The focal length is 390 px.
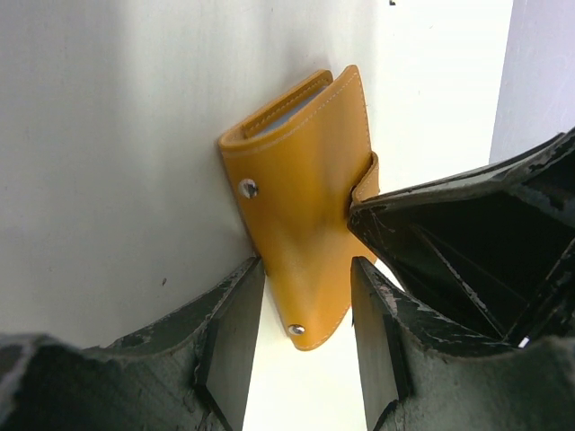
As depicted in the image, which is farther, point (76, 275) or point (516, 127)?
point (516, 127)

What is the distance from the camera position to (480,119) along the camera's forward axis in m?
0.409

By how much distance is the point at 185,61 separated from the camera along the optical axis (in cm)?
11.3

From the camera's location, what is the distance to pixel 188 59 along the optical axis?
11.3cm

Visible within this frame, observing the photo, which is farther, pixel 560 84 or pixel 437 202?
pixel 560 84

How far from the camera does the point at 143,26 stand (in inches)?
3.99

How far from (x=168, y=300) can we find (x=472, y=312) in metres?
0.094

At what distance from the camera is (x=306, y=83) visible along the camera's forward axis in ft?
0.502

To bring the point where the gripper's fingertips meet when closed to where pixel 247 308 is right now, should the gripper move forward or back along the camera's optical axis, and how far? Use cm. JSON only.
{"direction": "back", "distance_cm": 2.7}

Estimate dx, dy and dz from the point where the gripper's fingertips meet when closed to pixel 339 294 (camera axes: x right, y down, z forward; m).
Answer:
(0.018, 0.017, 0.029)

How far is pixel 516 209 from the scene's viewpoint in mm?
93

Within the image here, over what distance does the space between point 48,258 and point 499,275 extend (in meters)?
0.115

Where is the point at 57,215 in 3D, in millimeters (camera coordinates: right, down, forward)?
(-54, 0, 93)

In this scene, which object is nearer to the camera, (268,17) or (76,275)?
(76,275)

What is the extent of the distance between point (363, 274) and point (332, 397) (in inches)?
5.71

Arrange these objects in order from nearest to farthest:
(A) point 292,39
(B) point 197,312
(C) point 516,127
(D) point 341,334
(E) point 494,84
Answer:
(B) point 197,312, (A) point 292,39, (D) point 341,334, (E) point 494,84, (C) point 516,127

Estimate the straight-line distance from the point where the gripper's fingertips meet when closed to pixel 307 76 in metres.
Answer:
0.076

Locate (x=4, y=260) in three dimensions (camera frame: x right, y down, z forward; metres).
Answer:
(-0.061, 0.010, 0.086)

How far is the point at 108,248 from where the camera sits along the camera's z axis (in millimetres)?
104

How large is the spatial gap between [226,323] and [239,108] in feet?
0.242

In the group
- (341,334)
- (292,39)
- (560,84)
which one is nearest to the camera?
(292,39)

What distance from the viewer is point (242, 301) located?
0.112 m

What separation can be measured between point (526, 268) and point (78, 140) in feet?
0.376

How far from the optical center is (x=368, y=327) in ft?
0.338

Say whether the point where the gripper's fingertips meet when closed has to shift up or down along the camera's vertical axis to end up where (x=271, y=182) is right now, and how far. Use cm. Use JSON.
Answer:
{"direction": "up", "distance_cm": 3.0}

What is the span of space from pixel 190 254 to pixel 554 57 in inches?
22.25

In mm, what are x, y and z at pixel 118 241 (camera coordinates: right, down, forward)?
(-45, 7, 106)
